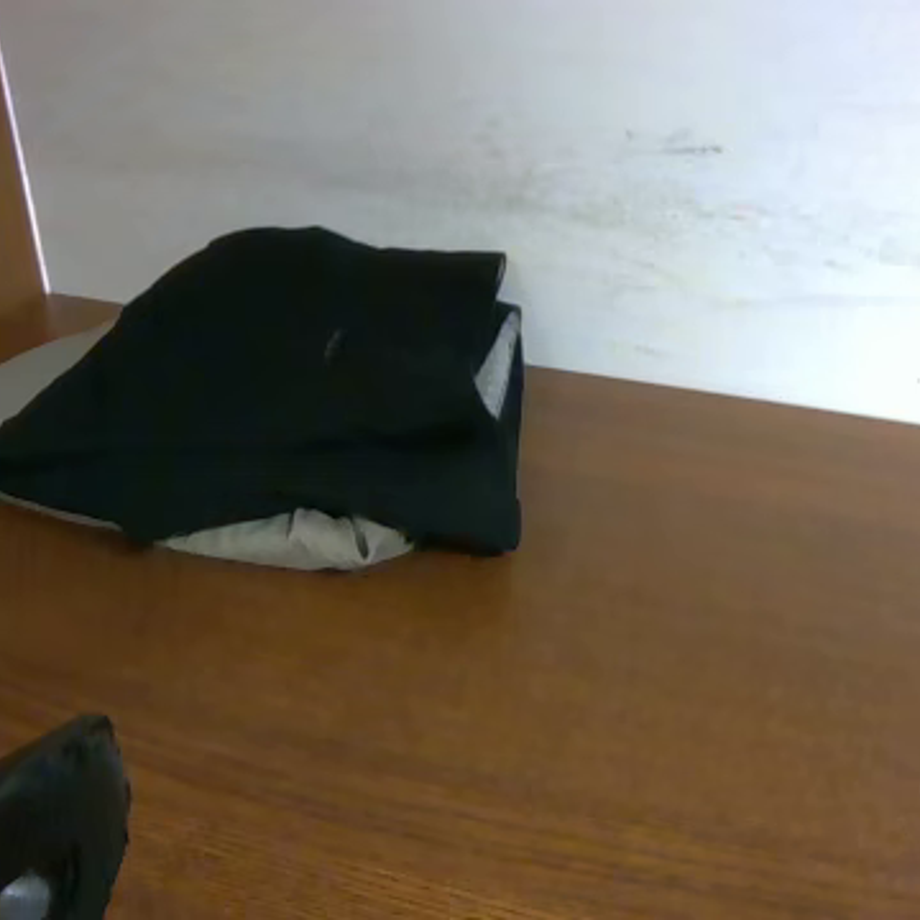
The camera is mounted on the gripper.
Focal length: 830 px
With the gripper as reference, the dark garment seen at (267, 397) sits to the left.
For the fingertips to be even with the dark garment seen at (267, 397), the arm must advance 35.0 centimeters.
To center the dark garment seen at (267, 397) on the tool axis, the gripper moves 14.6 centimeters left and 9.5 centimeters down.
